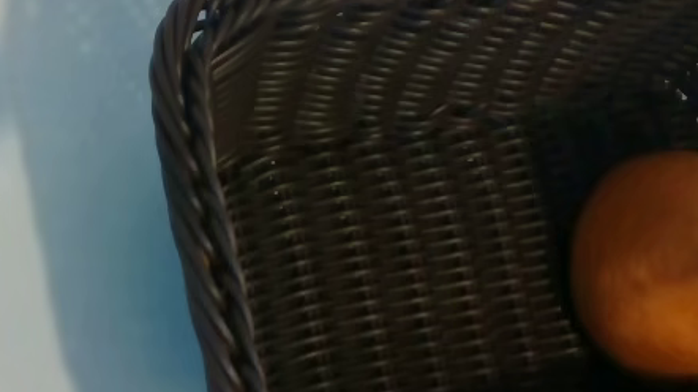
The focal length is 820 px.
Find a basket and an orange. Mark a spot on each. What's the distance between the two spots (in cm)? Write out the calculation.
Basket: at (389, 125), depth ≈ 27.6 cm
Orange: at (667, 237), depth ≈ 26.7 cm
Difference across the image ≈ 9.6 cm
Depth difference = 27.6 - 26.7 = 0.9 cm
Total distance = √(difference across the image² + depth difference²) = √(9.6² + 0.9²) = 9.6 cm
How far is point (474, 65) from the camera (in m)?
0.26
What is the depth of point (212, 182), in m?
0.21
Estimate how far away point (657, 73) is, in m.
0.30
